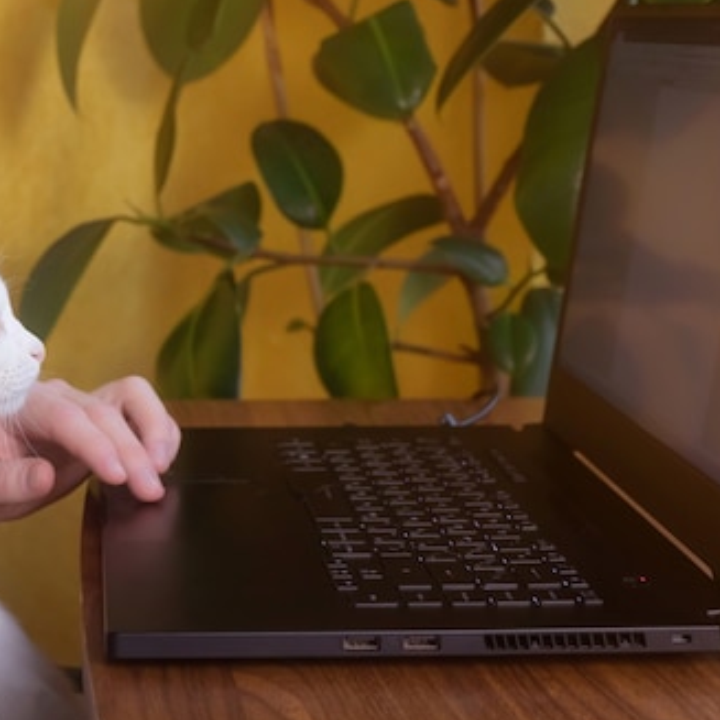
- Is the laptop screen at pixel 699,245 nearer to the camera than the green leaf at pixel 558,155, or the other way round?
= laptop screen
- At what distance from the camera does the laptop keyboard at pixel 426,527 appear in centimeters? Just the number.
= 92.0
